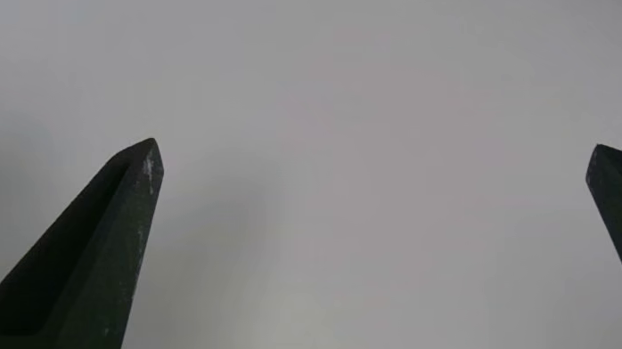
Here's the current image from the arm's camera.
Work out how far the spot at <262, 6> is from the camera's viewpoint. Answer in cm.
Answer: 31.8
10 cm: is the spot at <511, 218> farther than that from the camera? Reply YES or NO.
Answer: YES.
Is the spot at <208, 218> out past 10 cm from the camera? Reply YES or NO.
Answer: YES.
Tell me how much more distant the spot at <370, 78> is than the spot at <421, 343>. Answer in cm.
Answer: 5.9
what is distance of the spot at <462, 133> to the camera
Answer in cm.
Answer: 30.6
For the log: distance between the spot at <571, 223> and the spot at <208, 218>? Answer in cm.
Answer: 18.4
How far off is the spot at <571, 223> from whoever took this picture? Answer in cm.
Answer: 29.3
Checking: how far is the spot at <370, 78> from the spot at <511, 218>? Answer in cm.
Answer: 10.4
